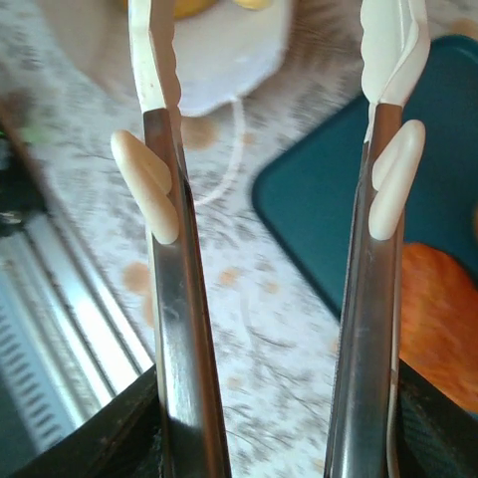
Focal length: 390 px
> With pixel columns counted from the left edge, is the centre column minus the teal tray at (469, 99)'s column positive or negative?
Negative
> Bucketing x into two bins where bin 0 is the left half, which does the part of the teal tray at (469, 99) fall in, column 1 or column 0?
Column 1
